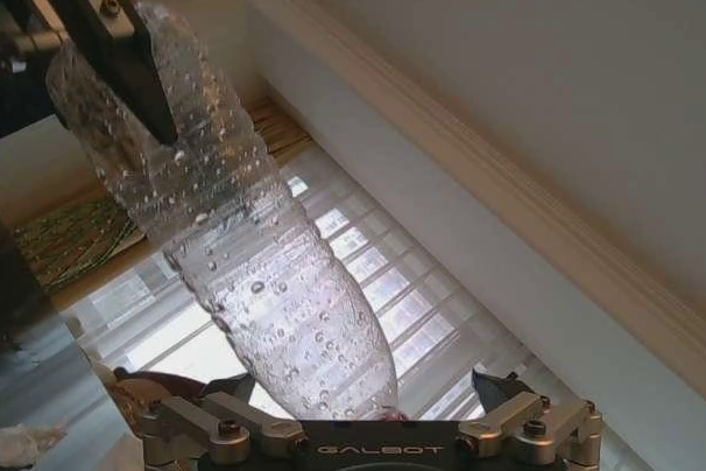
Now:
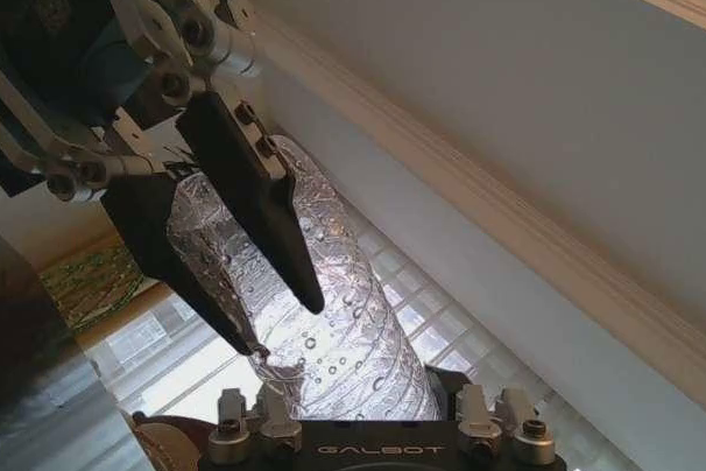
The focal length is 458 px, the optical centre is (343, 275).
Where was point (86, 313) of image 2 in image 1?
[66, 268]
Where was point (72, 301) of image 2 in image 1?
[52, 256]
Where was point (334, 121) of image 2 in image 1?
[323, 76]
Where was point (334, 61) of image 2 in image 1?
[324, 12]
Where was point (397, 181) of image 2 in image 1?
[386, 140]
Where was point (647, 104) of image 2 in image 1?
[641, 63]
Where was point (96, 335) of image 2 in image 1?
[76, 292]
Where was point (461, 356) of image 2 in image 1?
[445, 319]
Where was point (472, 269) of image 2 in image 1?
[458, 233]
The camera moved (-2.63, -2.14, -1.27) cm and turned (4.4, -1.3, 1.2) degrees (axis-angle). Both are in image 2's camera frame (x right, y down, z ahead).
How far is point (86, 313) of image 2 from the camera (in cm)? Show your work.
In image 1: (66, 268)
Lens distortion: small
Without the rotation = (66, 268) rotated by (-4.4, 1.3, -1.2) degrees = (80, 309)
Shift in x = 80 - 86 = -6 px, too small to triangulate
Depth by eye ~ 198.5 cm
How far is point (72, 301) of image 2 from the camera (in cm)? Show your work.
In image 1: (52, 256)
Lens distortion: small
Without the rotation = (52, 256) rotated by (-4.4, 1.3, -1.2) degrees = (66, 297)
Shift in x = 66 - 72 = -6 px, too small to triangulate
Depth by eye ~ 196.7 cm
